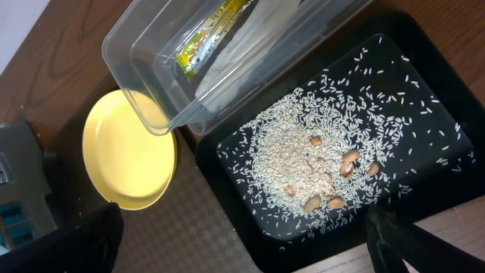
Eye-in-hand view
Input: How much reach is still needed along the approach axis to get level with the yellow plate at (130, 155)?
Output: about 0.273 metres
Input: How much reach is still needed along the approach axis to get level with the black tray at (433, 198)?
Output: about 0.129 metres
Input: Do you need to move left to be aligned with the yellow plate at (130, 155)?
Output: yes
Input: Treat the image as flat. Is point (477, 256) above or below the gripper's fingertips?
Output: below
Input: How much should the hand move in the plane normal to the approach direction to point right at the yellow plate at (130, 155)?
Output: 0.179 metres to the left; 0.123 metres down
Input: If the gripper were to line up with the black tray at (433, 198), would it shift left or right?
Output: right
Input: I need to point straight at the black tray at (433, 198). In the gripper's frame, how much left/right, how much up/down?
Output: 0.197 metres to the right; 0.090 metres down
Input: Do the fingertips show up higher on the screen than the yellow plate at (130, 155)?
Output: no
